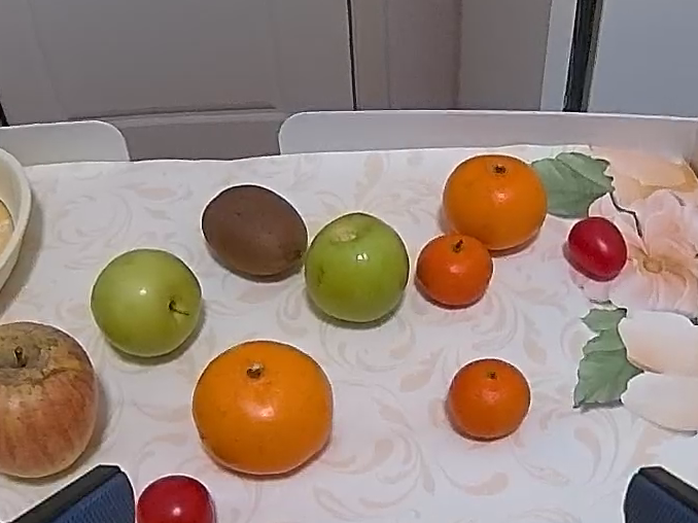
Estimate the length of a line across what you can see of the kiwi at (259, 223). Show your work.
Actual size: about 4.9 cm
Endpoints: (235, 272), (274, 193)
Size in pixels = sqrt((274 - 235)^2 + (272 - 193)^2) = 88 px
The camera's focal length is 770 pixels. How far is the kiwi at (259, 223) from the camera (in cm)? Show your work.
Depth = focal length * actual size / size in pixels = 770 * 4.9 / 88 = 42.9 cm
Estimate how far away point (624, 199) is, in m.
0.457
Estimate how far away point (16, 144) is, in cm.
48.4
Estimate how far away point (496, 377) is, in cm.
33.9
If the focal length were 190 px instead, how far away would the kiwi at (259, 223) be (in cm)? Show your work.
Depth = focal length * actual size / size in pixels = 190 * 4.9 / 88 = 10.6 cm
